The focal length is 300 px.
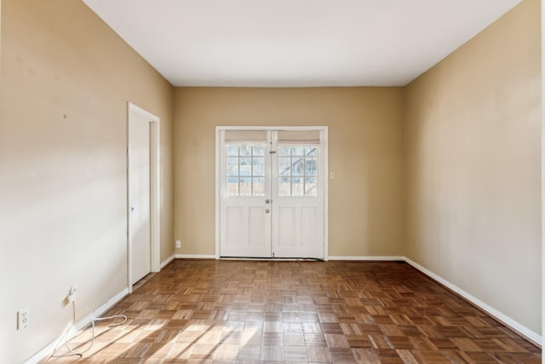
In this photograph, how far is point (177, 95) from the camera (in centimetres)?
470

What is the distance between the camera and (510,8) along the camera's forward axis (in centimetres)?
255

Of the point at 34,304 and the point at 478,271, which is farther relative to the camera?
the point at 478,271

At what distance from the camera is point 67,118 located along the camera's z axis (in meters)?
2.30

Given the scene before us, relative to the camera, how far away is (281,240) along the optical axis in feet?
15.5

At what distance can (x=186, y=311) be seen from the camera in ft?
9.30

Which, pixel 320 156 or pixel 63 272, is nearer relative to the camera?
pixel 63 272

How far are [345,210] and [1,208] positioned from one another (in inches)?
157

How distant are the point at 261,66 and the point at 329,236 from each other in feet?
8.74

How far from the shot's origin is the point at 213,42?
317 centimetres

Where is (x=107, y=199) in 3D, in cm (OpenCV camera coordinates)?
(-155, 17, 284)

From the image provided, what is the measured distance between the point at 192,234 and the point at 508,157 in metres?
4.02

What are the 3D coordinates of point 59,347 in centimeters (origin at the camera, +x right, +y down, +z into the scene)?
(-155, 120, 220)

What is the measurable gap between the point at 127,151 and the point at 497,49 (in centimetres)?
370

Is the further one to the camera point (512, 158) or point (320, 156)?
point (320, 156)

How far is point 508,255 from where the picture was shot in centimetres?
258

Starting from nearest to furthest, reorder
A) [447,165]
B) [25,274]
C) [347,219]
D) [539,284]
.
[25,274], [539,284], [447,165], [347,219]

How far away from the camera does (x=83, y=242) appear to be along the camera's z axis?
2475 millimetres

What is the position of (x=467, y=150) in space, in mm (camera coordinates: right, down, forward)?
(2023, -328, 3143)

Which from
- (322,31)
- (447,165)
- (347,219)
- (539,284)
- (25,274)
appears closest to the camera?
(25,274)

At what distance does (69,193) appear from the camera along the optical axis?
2.30 meters

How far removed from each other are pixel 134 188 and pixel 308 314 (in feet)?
7.87

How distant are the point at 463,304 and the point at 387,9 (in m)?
2.87
